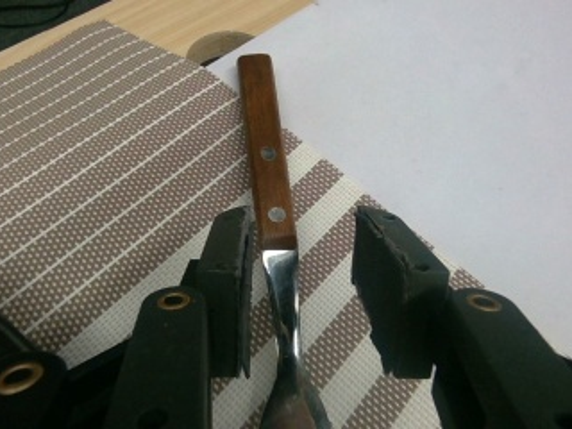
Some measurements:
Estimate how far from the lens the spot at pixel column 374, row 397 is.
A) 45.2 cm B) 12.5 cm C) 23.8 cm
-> B
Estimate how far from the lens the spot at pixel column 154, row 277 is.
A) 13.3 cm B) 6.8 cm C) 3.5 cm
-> A
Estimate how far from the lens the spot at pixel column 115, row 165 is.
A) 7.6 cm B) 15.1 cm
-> B
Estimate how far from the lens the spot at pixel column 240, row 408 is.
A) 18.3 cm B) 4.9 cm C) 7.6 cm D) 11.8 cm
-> D
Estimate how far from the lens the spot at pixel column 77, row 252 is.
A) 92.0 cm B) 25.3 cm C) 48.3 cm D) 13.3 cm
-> D
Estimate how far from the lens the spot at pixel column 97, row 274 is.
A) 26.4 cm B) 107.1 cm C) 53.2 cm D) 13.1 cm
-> D
